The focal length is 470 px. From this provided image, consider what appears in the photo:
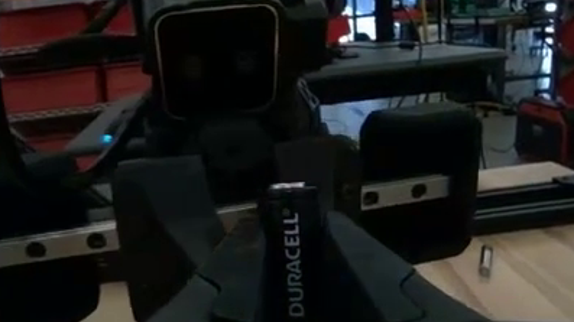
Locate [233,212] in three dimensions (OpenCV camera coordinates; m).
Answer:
(-0.019, 0.018, 0.161)

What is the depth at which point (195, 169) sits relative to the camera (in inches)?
5.74

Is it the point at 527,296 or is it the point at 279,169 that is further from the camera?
the point at 527,296

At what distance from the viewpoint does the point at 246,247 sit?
0.285 ft

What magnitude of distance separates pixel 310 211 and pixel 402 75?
78.3cm

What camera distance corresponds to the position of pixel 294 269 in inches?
3.67

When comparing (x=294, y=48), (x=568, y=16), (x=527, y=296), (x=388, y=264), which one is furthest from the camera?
(x=568, y=16)

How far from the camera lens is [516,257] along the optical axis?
474 millimetres

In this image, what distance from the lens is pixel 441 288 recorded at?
0.433 meters

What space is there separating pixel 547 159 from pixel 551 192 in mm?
2715

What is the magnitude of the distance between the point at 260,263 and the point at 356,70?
2.571 ft

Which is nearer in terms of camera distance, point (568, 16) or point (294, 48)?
point (294, 48)

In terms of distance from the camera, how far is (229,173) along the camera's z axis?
6.57 inches

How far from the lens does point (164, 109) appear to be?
16.9 centimetres

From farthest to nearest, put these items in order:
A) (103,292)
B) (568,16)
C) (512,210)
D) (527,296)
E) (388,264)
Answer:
(568,16), (512,210), (103,292), (527,296), (388,264)

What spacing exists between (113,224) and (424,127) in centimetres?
11.7

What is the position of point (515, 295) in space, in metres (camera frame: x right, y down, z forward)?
(0.190, 0.113, 0.416)

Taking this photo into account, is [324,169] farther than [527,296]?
No

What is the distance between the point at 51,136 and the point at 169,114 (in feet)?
8.179

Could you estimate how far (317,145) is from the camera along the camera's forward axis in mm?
158

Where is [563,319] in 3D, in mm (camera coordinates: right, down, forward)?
(210, 122, 382)

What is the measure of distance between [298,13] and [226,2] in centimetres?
3.2

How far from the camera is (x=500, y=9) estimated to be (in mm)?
4374
